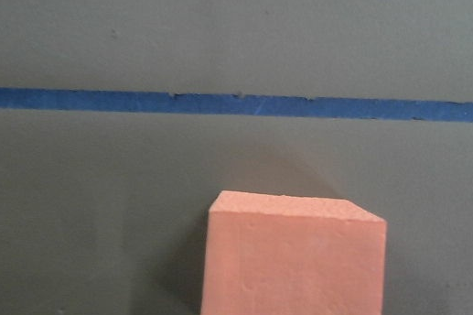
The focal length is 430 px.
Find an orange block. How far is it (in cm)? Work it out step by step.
Pixel: (293, 261)
Edges: (206, 258), (383, 271)
Size in the image = sqrt((383 - 206)**2 + (271 - 258)**2) = 177 px
True size ~ 5.8 cm
Distance = focal length * true size / size in the image = 430 * 5.8 / 177 = 14.1 cm
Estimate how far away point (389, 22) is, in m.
0.211
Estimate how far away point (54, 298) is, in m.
0.192
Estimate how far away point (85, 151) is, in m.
0.199
